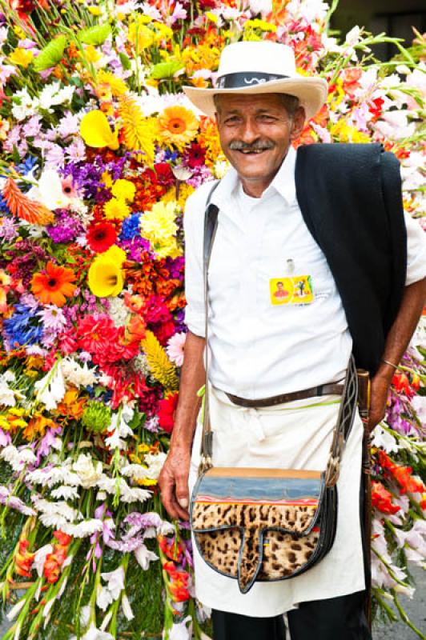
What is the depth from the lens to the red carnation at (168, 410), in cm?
278.7
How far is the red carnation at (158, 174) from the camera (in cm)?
287.5
